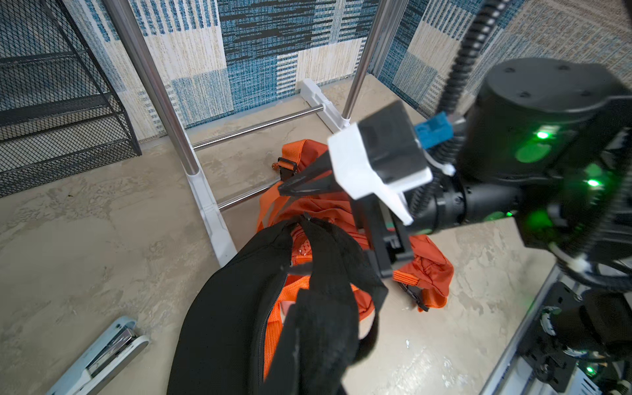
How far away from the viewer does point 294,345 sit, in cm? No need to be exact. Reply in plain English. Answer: In camera coordinates, point 294,345 has a depth of 7 cm.
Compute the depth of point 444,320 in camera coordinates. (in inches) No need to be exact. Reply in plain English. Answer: Point 444,320 has a depth from the camera of 16 in.
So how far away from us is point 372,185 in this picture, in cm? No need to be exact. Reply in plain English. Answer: Seen from the camera, point 372,185 lies at a depth of 11 cm.
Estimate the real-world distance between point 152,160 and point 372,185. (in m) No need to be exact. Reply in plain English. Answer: The straight-line distance between point 152,160 and point 372,185 is 0.54 m.
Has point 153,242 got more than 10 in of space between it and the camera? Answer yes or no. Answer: yes
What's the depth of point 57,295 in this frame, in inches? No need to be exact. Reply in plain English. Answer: The estimated depth of point 57,295 from the camera is 13 in.
